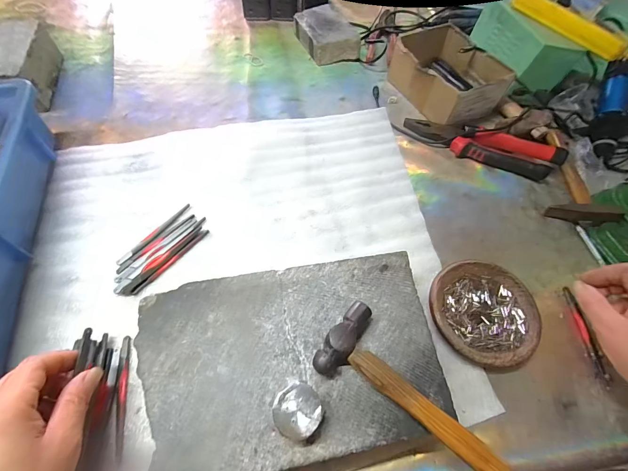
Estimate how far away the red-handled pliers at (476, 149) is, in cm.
46.8
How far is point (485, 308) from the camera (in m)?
0.33
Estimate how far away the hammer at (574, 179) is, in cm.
44.8
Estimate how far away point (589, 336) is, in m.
0.33
